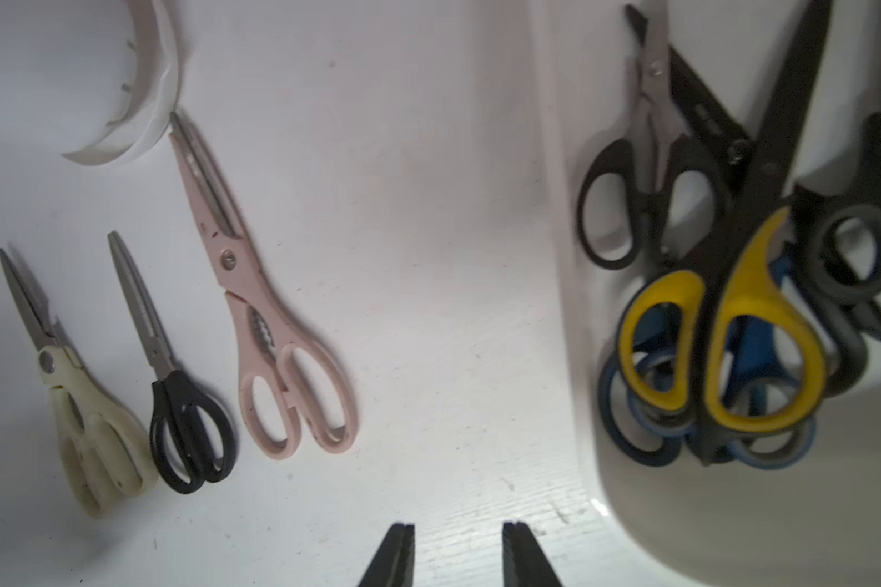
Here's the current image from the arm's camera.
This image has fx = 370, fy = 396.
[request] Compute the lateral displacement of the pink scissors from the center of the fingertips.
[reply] The TCP must translate sideways to align with the pink scissors, by 11.0 cm to the left.
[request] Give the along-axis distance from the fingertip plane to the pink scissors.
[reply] To be level with the pink scissors, the gripper must still advance 13.6 cm.
